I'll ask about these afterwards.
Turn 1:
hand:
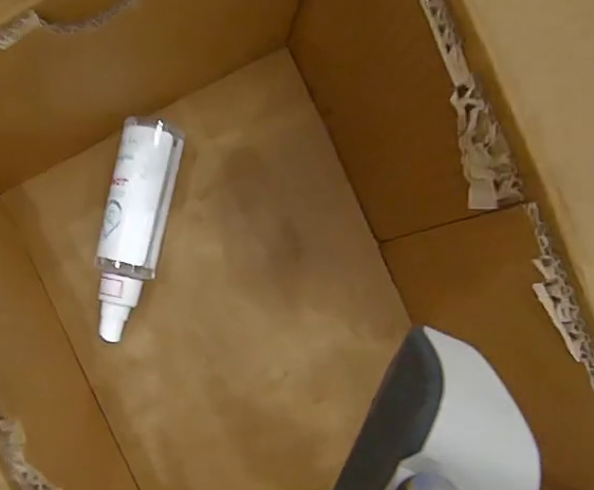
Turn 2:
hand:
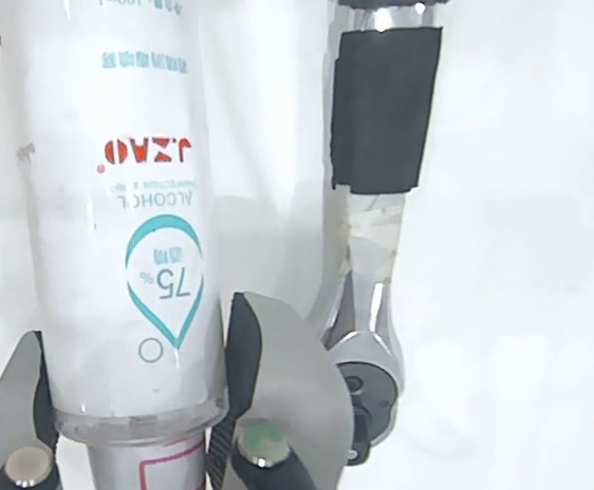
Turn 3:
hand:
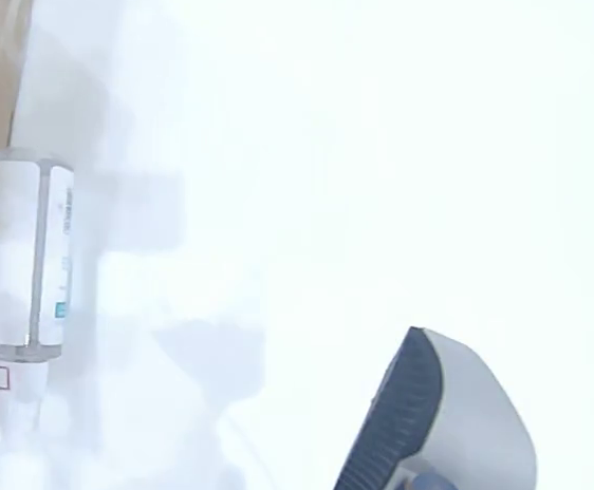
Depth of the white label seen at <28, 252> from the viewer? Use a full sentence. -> The estimated depth of the white label seen at <28, 252> from the camera is 21.0 centimetres.
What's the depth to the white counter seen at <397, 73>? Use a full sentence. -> The z-distance from the camera to the white counter seen at <397, 73> is 28.4 centimetres.
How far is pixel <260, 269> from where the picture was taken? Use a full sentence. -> Pixel <260, 269> has a depth from the camera of 26.4 centimetres.
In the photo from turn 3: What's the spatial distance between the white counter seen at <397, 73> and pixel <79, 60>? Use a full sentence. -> The segment joining the white counter seen at <397, 73> and pixel <79, 60> has a length of 16.0 centimetres.
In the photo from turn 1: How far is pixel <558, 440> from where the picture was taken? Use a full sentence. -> Pixel <558, 440> has a depth from the camera of 26.1 centimetres.
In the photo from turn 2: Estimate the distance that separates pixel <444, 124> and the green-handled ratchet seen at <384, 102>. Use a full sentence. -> The estimated distance from the green-handled ratchet seen at <384, 102> to pixel <444, 124> is 2.1 centimetres.
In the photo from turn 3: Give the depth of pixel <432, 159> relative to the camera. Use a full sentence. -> Looking through the camera, pixel <432, 159> is about 28.4 centimetres away.
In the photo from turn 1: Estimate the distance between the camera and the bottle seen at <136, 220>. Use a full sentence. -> From where the picture was taken, the bottle seen at <136, 220> is about 31.3 centimetres away.
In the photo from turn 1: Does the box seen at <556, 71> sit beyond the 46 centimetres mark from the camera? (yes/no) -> No.
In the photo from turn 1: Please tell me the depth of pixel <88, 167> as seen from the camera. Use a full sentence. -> The z-distance from the camera to pixel <88, 167> is 34.6 centimetres.
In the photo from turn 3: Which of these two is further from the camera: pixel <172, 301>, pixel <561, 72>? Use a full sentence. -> Measured from the camera, the farther of pixel <172, 301> and pixel <561, 72> is pixel <561, 72>.
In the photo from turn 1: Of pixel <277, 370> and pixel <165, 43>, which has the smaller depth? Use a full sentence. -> Measured from the camera, the closer of pixel <277, 370> and pixel <165, 43> is pixel <165, 43>.
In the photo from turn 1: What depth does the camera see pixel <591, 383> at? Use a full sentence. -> The distance from the camera to pixel <591, 383> comes out to 22.5 centimetres.
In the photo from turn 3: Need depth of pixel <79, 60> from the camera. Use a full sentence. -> The depth at pixel <79, 60> is 25.6 centimetres.
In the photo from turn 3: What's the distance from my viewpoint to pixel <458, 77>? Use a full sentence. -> The camera is separated from pixel <458, 77> by 28.9 centimetres.
